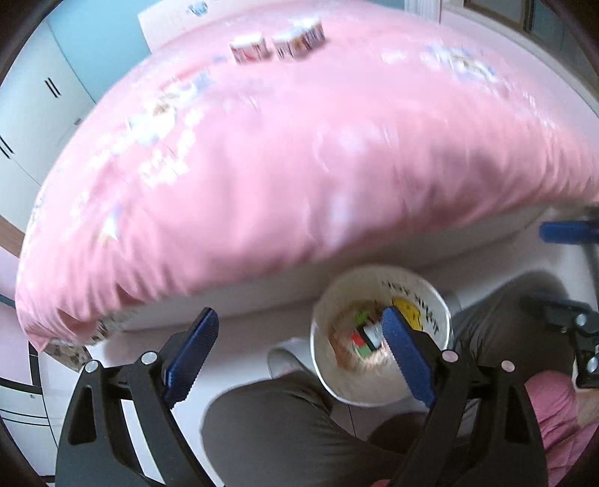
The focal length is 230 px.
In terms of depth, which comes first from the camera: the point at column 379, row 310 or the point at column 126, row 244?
point at column 126, row 244
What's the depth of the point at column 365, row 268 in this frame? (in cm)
38.4
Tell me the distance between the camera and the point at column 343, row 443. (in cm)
18.9
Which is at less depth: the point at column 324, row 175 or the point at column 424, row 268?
point at column 324, row 175
